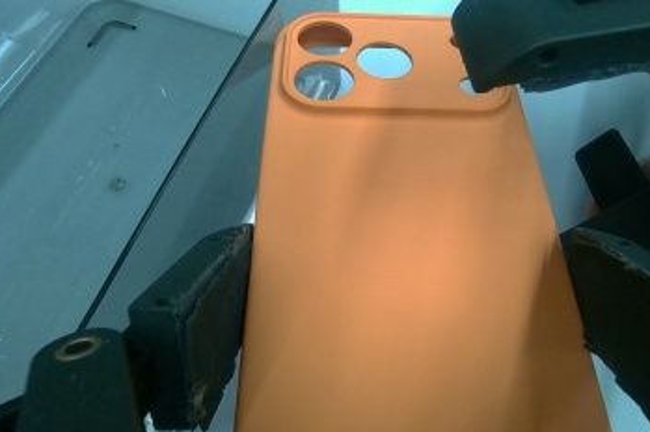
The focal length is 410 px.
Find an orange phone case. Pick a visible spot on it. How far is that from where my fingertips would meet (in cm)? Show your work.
Where the fingertips would meet: at (410, 250), depth ≈ 11.4 cm
Orange phone case: at (412, 328), depth ≈ 8.0 cm
Ahead = object depth - fingertip depth = 8.0 - 11.4 = -3.4 cm
Right of the fingertips ≈ -0.2 cm
Down from the fingertips ≈ 1.3 cm
Straight-line distance = √(ahead² + right² + down²) = √((-3.4)² + (-0.2)² + 1.3²) = 3.6 cm
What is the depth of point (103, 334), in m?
0.06
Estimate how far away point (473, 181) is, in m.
0.09
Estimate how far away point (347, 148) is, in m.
0.09
